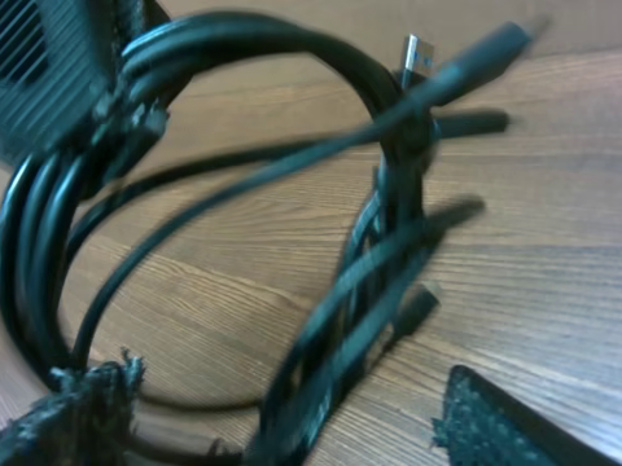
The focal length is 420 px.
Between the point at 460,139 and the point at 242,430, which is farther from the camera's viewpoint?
the point at 460,139

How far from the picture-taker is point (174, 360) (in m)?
0.51

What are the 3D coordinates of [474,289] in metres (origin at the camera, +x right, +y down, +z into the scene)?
(0.150, 0.052, 0.390)

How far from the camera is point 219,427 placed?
1.403ft

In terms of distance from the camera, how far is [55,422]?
0.06 meters

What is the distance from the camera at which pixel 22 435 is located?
5.9 cm

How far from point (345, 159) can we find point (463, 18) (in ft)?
0.74

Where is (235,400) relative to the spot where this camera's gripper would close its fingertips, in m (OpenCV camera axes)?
(-0.075, 0.141, 0.342)

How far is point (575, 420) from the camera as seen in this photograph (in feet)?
1.00

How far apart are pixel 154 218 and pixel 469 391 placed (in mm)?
705

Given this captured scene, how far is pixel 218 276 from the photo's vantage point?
1.825 feet

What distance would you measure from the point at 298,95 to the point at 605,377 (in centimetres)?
59.0

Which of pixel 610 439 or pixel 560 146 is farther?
pixel 560 146

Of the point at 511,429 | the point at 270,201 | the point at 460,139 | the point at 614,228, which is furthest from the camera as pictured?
the point at 270,201

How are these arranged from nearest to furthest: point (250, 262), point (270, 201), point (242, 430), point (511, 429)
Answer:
point (511, 429), point (242, 430), point (250, 262), point (270, 201)

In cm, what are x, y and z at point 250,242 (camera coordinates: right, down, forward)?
(-8.2, 1.3, 56.7)

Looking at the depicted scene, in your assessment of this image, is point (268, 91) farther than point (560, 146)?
Yes

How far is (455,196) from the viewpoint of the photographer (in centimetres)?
46.0

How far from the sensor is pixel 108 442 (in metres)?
0.08

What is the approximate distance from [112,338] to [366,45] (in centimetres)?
56.2

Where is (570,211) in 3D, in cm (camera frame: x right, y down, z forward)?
(23.7, -2.0, 39.2)

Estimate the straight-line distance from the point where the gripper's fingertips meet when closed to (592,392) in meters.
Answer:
0.31

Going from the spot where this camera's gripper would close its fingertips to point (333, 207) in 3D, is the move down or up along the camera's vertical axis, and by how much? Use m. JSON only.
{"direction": "up", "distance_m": 0.066}

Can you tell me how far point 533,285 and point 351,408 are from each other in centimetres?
19.2

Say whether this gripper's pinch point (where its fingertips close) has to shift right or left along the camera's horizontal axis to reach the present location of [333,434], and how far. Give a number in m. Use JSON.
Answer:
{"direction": "right", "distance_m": 0.024}

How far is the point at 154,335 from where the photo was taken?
54.8cm

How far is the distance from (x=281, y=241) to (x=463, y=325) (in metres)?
0.25
